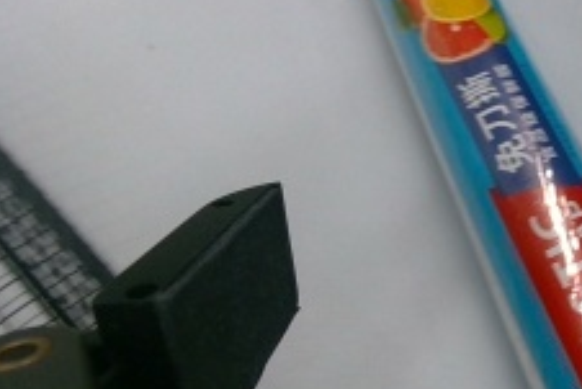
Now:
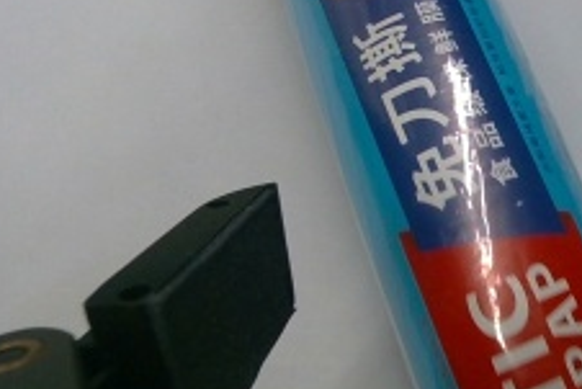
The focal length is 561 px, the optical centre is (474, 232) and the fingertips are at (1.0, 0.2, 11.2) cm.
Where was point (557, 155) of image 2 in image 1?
[579, 149]
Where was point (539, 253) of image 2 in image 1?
[571, 195]
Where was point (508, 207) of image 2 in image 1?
[552, 171]
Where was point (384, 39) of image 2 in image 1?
[477, 85]
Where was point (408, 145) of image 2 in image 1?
[493, 140]
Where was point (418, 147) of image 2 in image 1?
[499, 141]
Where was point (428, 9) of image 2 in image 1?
[502, 69]
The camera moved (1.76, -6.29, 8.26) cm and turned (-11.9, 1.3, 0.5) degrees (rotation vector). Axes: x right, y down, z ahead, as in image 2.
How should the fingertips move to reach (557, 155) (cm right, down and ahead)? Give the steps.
Same point in image 1: (579, 149)
Lens distortion: small
With the camera's turn undone = (579, 149) rotated by (11.9, -1.3, -0.5) degrees = (570, 24)
Shift in y = 24 - 155 = -131 px
Pixels from centre = 24 - 232 = -208 px
Depth = (focal length * move down - pixels from centre * move ahead) / shift = (561 * (-6.29) - (-208) * 8.26) / (-131) = (-3528.69 - (-1718.08)) / (-131) = -1810.61 / (-131) = 13.8 cm
Right of the camera = (x - centre x) * depth / focal length = (557 - 474) * 13.8 / 561 = 2.0 cm
Down from the camera = (y - centre y) * depth / focal length = (155 - 232) * 13.8 / 561 = -1.9 cm
Offset = (right, down, depth) - fingertips = (2.0, -1.9, 13.8) - (1.0, 0.2, 11.2) = (1.0, -2.1, 2.6) cm
Between the fingers? no
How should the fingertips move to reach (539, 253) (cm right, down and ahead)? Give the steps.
Same point in image 1: (571, 195)
Lens distortion: small
With the camera's turn undone = (571, 195) rotated by (11.9, -1.3, -0.5) degrees = (560, 74)
Shift in y = 74 - 253 = -179 px
Pixels from centre = 74 - 232 = -158 px
Depth = (focal length * move down - pixels from centre * move ahead) / shift = (561 * (-6.29) - (-158) * 8.26) / (-179) = (-3528.69 - (-1305.08)) / (-179) = -2223.61 / (-179) = 12.4 cm
Right of the camera = (x - centre x) * depth / focal length = (539 - 474) * 12.4 / 561 = 1.4 cm
Down from the camera = (y - centre y) * depth / focal length = (253 - 232) * 12.4 / 561 = 0.5 cm
Offset = (right, down, depth) - fingertips = (1.4, 0.5, 12.4) - (1.0, 0.2, 11.2) = (0.4, 0.3, 1.2) cm
Between the fingers? maybe
